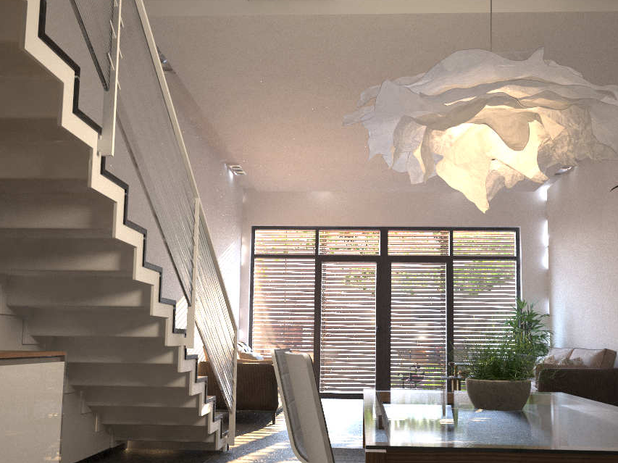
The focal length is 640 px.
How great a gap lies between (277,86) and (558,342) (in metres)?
6.27

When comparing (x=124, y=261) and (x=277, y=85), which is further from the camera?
(x=277, y=85)

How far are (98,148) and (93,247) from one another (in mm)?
744

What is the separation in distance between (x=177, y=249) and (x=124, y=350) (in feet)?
2.82

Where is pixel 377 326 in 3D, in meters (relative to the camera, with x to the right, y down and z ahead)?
(1.14, 1.59, 10.65)

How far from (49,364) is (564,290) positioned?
8407 millimetres

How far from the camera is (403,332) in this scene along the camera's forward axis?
10.7 meters

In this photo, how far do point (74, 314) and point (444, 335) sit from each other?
7.74 metres

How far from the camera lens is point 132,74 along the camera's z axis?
10.3 ft

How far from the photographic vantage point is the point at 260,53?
569 cm

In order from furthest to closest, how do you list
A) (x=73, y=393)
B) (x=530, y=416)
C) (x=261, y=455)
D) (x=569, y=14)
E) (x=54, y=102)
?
(x=261, y=455), (x=569, y=14), (x=73, y=393), (x=54, y=102), (x=530, y=416)

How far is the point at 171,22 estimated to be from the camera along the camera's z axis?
518cm

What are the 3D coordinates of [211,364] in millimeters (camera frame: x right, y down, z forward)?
(-724, 995, 4757)

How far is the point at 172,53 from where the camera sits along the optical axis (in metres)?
5.73

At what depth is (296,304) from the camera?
10918 millimetres

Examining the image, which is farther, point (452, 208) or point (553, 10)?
point (452, 208)

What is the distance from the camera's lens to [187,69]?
6.05 meters

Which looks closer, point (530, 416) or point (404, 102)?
point (530, 416)

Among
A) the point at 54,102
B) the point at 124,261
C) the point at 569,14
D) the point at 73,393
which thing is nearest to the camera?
the point at 54,102

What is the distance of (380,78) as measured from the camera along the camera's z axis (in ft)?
20.1

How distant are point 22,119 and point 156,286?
1.28m

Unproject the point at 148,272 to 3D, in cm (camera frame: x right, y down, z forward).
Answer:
(-87, 22, 349)

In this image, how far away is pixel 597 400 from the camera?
22.7ft
